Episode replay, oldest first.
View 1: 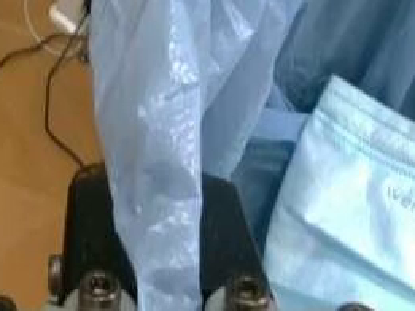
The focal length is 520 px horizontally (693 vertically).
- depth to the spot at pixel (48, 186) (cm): 102
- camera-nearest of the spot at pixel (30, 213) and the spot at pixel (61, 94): spot at pixel (30, 213)
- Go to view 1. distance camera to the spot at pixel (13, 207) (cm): 96
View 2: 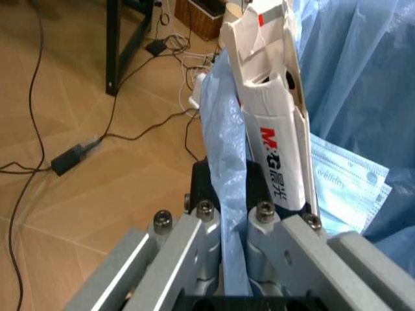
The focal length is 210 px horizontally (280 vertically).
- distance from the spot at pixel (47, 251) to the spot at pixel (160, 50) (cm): 120
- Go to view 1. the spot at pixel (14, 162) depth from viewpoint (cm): 102
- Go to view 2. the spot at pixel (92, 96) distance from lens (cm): 112
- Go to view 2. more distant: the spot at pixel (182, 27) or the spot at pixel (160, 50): spot at pixel (182, 27)
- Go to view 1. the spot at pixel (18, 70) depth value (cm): 116
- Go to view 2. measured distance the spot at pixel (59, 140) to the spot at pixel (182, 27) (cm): 133
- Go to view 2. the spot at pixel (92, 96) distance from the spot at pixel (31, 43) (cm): 44
